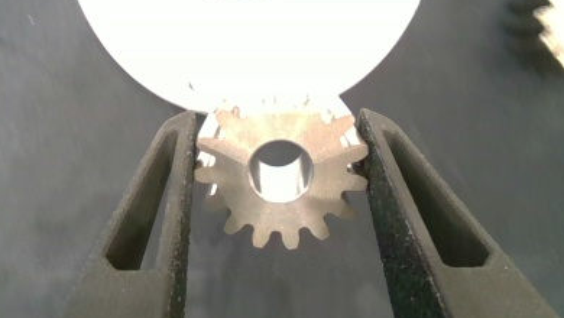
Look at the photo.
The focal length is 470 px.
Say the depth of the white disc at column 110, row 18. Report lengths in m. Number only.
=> 0.175
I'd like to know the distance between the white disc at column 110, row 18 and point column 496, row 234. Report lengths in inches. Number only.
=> 7.1
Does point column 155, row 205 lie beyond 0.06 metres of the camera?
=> Yes.
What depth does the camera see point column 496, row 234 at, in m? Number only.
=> 0.207
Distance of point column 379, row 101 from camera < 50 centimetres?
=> Yes.
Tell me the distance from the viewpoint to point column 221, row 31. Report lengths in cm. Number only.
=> 17.9
